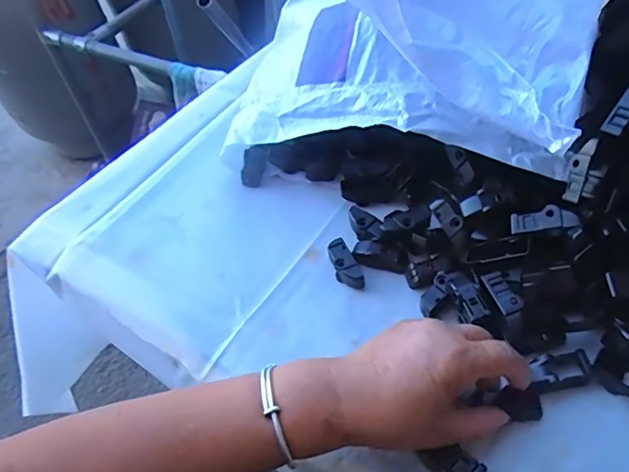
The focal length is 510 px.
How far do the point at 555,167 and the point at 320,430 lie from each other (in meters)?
0.265

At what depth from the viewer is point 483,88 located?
1.161 feet

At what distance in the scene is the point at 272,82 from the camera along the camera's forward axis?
1.660ft

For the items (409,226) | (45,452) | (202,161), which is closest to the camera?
(45,452)

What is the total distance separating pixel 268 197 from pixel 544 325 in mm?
274

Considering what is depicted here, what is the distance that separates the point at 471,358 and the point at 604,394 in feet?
0.410

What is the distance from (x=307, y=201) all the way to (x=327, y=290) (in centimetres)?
9.9

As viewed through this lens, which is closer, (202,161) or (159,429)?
(159,429)

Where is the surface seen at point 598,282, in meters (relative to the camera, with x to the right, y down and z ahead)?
(0.208, 0.034, 0.352)

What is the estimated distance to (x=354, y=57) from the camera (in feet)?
1.503

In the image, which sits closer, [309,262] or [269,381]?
[269,381]

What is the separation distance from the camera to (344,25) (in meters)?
0.474

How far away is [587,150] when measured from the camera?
0.357 m

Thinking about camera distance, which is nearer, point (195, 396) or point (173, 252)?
point (195, 396)

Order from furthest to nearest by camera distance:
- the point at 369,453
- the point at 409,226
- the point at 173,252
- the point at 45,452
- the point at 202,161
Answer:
the point at 202,161 > the point at 173,252 > the point at 409,226 > the point at 369,453 > the point at 45,452

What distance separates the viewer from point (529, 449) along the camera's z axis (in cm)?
30.9

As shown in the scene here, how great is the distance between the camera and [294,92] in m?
0.473

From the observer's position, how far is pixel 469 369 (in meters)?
0.282

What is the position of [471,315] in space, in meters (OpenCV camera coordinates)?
(0.112, 0.057, 0.348)

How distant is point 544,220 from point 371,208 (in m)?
0.153

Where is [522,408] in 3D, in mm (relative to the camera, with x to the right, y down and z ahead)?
(142, 118, 325)

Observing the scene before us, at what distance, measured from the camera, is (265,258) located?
1.457ft

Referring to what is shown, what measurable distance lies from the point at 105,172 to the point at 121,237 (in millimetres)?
96
